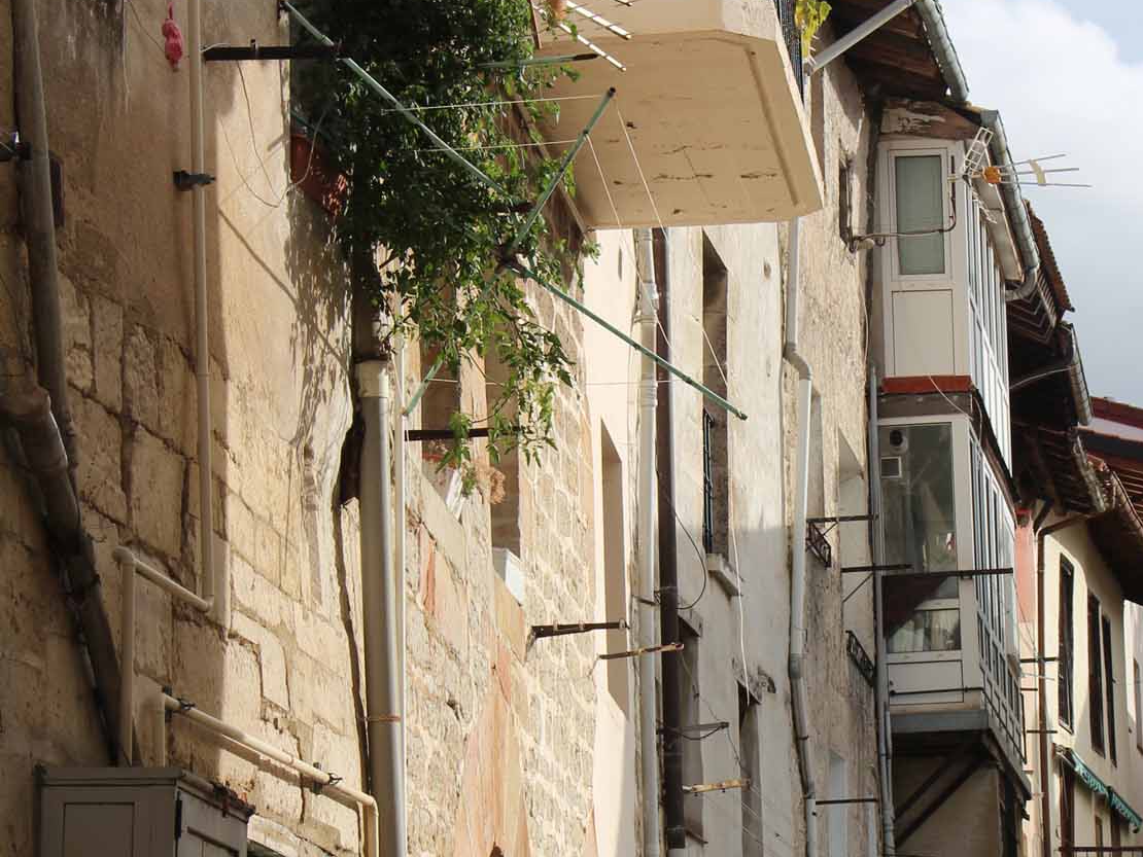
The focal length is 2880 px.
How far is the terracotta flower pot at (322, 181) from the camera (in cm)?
907.0
